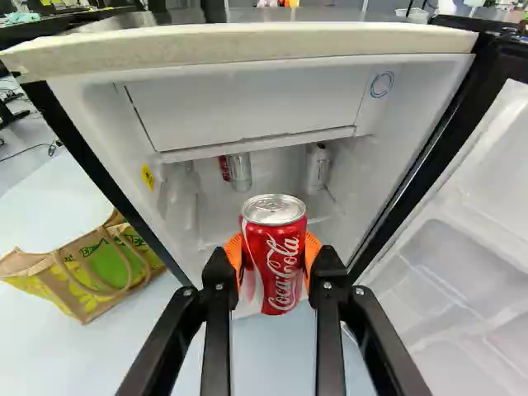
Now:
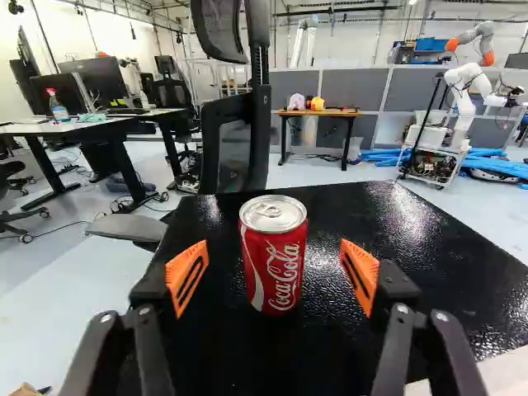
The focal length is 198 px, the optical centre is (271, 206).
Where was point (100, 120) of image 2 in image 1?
[33, 18]
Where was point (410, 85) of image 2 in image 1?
out of view
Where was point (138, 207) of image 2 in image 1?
hidden
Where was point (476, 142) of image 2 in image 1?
hidden
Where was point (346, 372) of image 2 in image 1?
moved
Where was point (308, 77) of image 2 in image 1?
out of view
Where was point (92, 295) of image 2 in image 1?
[69, 203]
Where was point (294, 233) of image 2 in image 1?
moved
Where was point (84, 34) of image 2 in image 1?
out of view
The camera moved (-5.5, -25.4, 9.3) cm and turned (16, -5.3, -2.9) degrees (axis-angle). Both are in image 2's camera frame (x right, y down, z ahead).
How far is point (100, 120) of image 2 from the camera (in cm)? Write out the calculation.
In image 1: (33, 18)
Lens distortion: too large to triangulate
Depth by eye ≈ 146.1 cm
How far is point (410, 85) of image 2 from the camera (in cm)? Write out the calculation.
In image 1: out of view, so can't triangulate
Depth by eye ≈ 244.7 cm
